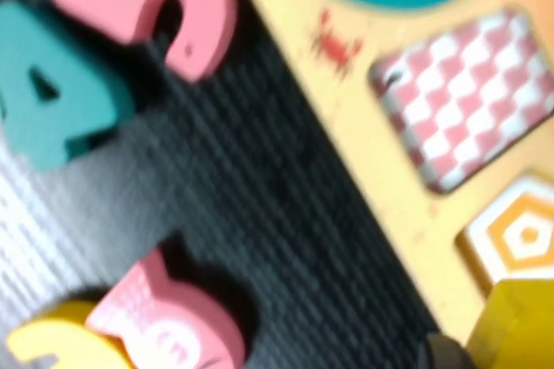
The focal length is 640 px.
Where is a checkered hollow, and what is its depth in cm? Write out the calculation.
Location: (470, 90)
Opposite edges: (399, 133), (546, 60)
Span in pixels = sqrt((546 - 399)^2 + (133 - 60)^2) = 164 px
Real span ≈ 3.4 cm
Distance from the camera = focal length * real span / span in pixels = 640 * 3.4 / 164 = 13.3 cm
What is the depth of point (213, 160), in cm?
15.7
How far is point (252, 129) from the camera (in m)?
0.15
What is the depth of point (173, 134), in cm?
15.7
